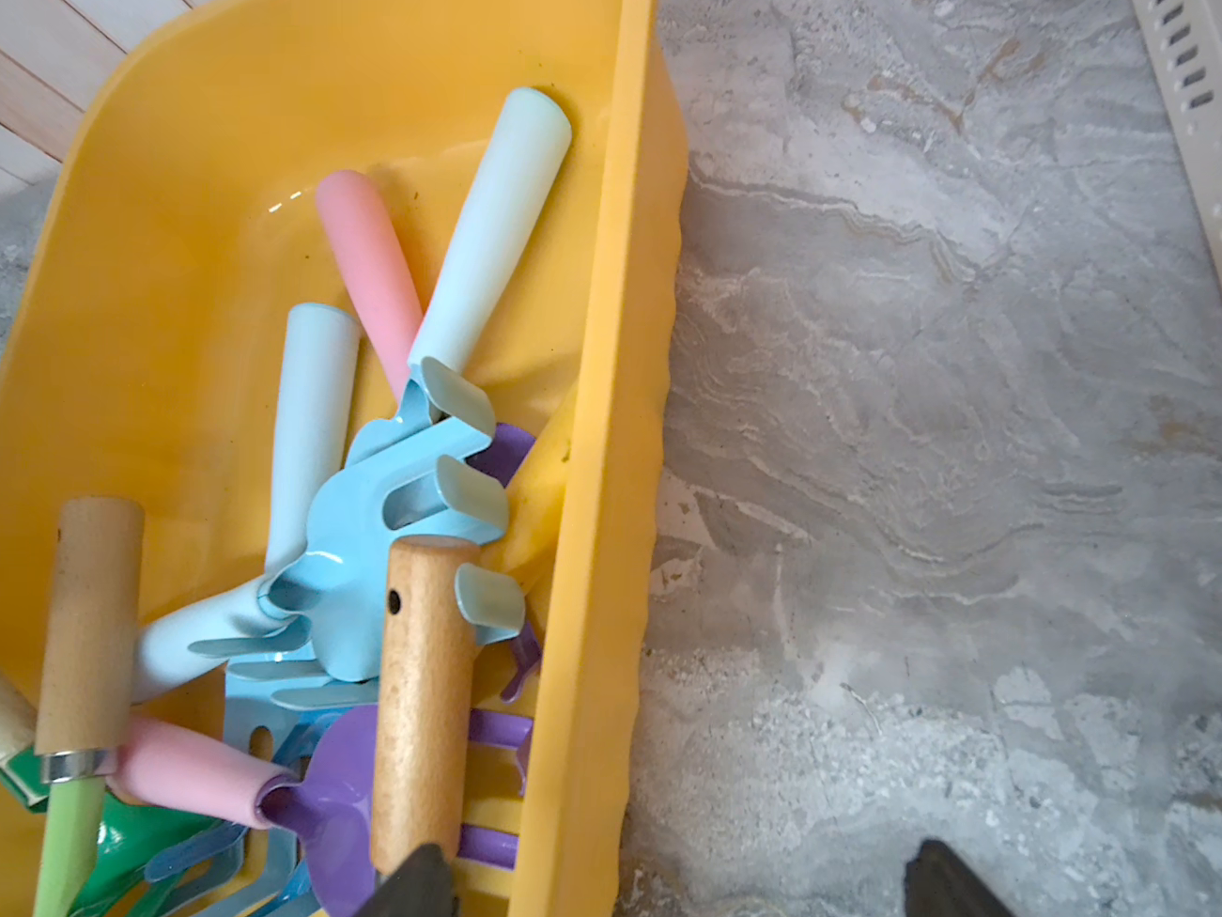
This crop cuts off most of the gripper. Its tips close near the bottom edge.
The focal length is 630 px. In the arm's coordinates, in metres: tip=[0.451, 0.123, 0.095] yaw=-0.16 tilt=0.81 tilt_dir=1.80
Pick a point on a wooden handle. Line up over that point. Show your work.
Wooden handle: at (429, 636)
Where the gripper would land: (800, 809)
Offset right in the image ≈ -0.078 m
Offset up in the image ≈ 0.039 m
Image right, in the arm's axes = (cos(yaw), sin(yaw)) = (cos(-0.16), sin(-0.16)) = (0.987, -0.159)
Image up, in the arm's axes = (-sin(yaw), cos(yaw)) = (0.159, 0.987)
Move = offset right · image right + offset up · image up = -0.078 · (0.987, -0.159) + 0.039 · (0.159, 0.987) = (-0.071, 0.051) m
Target = tip + move = (0.451, 0.123) + (-0.071, 0.051) = (0.380, 0.174) m
Length of the move = √((-0.071)² + 0.051²) = 0.087 m
Already lined up (within 0.02 m)? 0.087 ≥ 0.02, so no
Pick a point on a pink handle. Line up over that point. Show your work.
Pink handle: at (185, 769)
Where the gripper would land: (800, 809)
Offset right in the image ≈ -0.170 m
Offset up in the image ≈ 0.005 m
Image right, in the arm's axes = (cos(yaw), sin(yaw)) = (cos(-0.16), sin(-0.16)) = (0.987, -0.159)
Image up, in the arm's axes = (-sin(yaw), cos(yaw)) = (0.159, 0.987)
Move = offset right · image right + offset up · image up = -0.170 · (0.987, -0.159) + 0.005 · (0.159, 0.987) = (-0.167, 0.032) m
Target = tip + move = (0.451, 0.123) + (-0.167, 0.032) = (0.284, 0.155) m
Length of the move = √((-0.167)² + 0.032²) = 0.170 m
Already lined up (within 0.02 m)? 0.170 ≥ 0.02, so no
